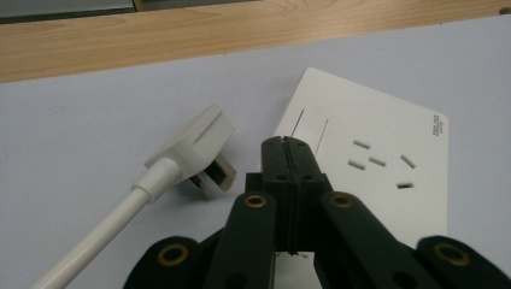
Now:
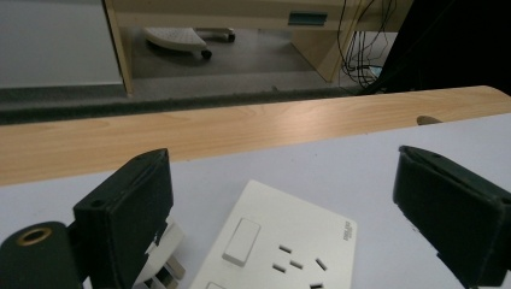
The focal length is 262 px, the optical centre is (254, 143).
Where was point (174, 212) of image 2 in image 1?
[215, 110]
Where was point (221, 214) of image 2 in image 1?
[271, 113]
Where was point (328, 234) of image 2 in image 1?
[413, 128]
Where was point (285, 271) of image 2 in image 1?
[364, 168]
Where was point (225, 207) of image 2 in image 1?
[276, 105]
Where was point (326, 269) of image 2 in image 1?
[414, 167]
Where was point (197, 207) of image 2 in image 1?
[241, 105]
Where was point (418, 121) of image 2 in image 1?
[502, 12]
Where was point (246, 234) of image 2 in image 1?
[311, 126]
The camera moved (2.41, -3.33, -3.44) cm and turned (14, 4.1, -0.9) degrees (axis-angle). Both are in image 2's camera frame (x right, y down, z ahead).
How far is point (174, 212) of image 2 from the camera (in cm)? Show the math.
Same point in image 1: (215, 110)
Lens distortion: small
With the camera's turn undone = (215, 110) rotated by (-14, -4.1, 0.9) degrees = (196, 174)
Disparity in y = 174 - 212 = -38 px
Pixels from centre = 174 - 143 = 31 px
Depth = (focal length * move down - pixels from centre * move ahead) / disparity = (262 * (-3.33) - 31 * (-3.44)) / (-38) = (-872.46 - (-106.64)) / (-38) = -765.82 / (-38) = 20.2 cm
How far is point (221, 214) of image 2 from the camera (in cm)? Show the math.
Same point in image 1: (271, 113)
Lens distortion: small
With the camera's turn undone = (271, 113) rotated by (-14, -4.1, 0.9) degrees = (252, 177)
Disparity in y = 177 - 214 = -37 px
Pixels from centre = 177 - 143 = 34 px
Depth = (focal length * move down - pixels from centre * move ahead) / disparity = (262 * (-3.33) - 34 * (-3.44)) / (-37) = (-872.46 - (-116.96)) / (-37) = -755.5 / (-37) = 20.4 cm
